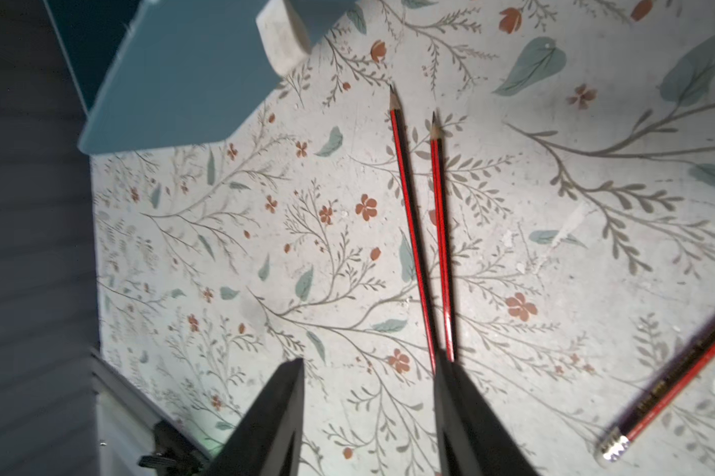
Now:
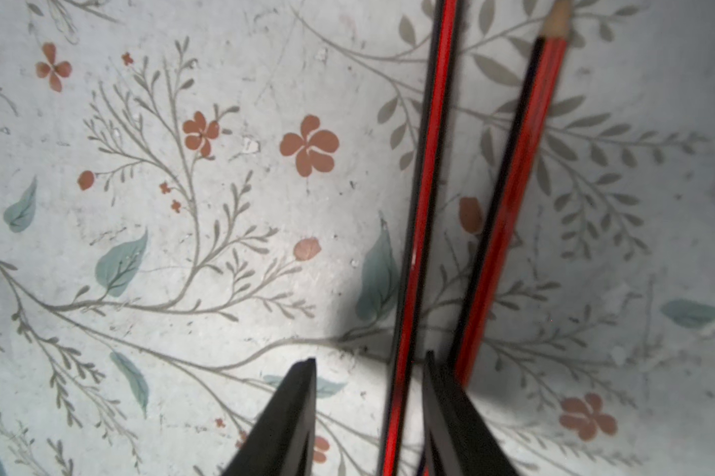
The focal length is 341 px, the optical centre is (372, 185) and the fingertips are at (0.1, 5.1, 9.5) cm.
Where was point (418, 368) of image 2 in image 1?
[436, 301]
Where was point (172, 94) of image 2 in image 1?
[313, 202]
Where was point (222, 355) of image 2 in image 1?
[352, 319]
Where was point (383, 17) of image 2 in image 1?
[380, 148]
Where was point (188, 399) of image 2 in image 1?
[341, 349]
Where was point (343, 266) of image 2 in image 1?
[392, 257]
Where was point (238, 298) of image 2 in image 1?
[353, 286]
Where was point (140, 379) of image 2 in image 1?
[320, 343]
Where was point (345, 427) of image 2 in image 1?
[413, 345]
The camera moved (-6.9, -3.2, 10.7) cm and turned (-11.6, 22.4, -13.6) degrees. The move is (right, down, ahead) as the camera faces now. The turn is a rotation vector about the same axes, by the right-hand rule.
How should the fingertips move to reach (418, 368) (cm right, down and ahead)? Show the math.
Same point in image 1: (436, 301)
Lens distortion: small
Without the rotation = (436, 301) rotated by (11.6, -22.4, 13.6) degrees = (282, 225)
Parallax in y = 225 - 368 = -143 px
Pixels from centre = 225 - 185 = 40 px
Depth = (focal length * move down - pixels from centre * move ahead) / parallax = (341 * (-3.2) - 40 * 10.7) / (-143) = (-1091.2 - 428) / (-143) = -1519.2 / (-143) = 10.6 cm
Right of the camera: about 1.4 cm
Down from the camera: about 5.3 cm
From the fingertips = (right, down, depth) - fingertips = (1.4, 5.3, 10.6) - (0.1, 5.1, 9.5) = (1.3, 0.2, 1.1) cm
If I closed now, would that point be between the fingertips? maybe
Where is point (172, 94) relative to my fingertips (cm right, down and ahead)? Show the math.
Same point in image 1: (313, 202)
Lens distortion: small
Without the rotation = (313, 202) rotated by (11.6, -22.4, 13.6) degrees = (162, 94)
Parallax in x = 162 - 172 = -10 px
Pixels from centre = 162 - 372 = -210 px
Depth = (focal length * move right - pixels from centre * move ahead) / parallax = (341 * (-6.9) - (-210) * 10.7) / (-10) = (-2352.9 - (-2247)) / (-10) = -105.9 / (-10) = 10.6 cm
Right of the camera: about -6.3 cm
Down from the camera: about -2.6 cm
From the fingertips = (right, down, depth) - fingertips = (-6.3, -2.6, 10.6) - (0.1, 5.1, 9.5) = (-6.4, -7.7, 1.1) cm
If I closed now, would that point be between the fingertips? no
